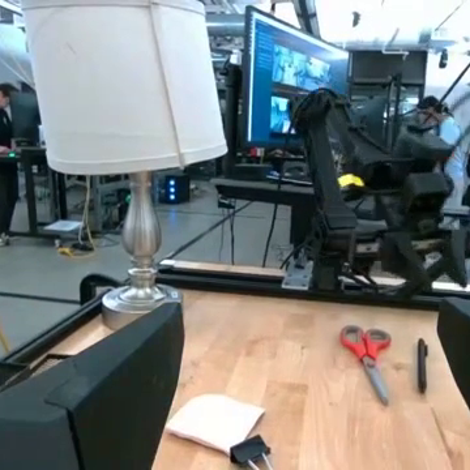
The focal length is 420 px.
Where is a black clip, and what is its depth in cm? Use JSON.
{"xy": [250, 451], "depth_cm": 37.9}
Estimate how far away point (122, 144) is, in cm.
50.7
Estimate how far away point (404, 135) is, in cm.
57.5
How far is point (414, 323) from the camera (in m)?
0.693
